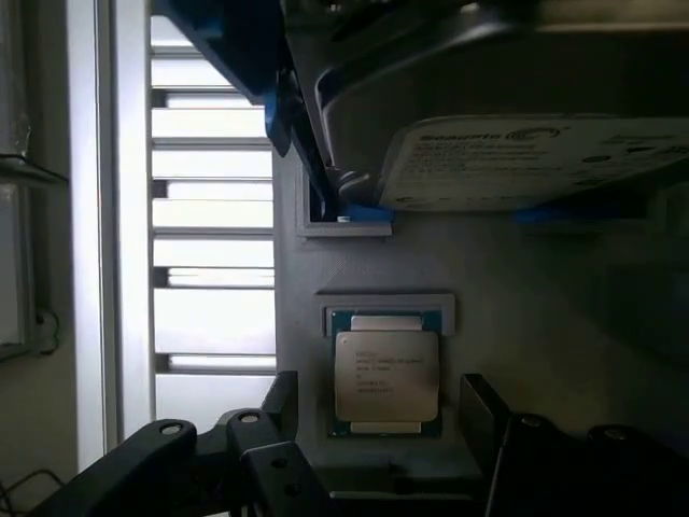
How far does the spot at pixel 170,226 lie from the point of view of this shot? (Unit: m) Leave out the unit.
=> 0.193
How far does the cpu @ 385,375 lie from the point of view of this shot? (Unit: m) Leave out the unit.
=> 0.171
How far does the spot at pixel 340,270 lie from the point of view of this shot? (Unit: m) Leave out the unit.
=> 0.182
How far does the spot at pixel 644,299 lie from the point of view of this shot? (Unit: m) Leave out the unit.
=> 0.159
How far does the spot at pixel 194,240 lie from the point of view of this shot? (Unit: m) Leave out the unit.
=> 0.193
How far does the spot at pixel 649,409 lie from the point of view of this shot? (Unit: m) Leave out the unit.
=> 0.182
